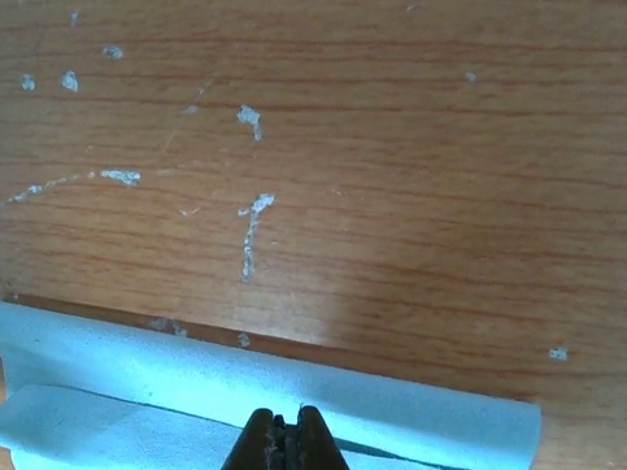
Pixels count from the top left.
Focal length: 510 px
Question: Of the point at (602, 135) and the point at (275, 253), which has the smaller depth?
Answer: the point at (602, 135)

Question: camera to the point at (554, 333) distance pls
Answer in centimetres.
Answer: 9.7 centimetres

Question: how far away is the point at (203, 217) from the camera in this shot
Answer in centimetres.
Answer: 11.2 centimetres

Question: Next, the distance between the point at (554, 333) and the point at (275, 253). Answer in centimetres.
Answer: 5.6 centimetres

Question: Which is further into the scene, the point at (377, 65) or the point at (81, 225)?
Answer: the point at (81, 225)

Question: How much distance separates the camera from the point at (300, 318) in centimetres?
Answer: 11.0 centimetres

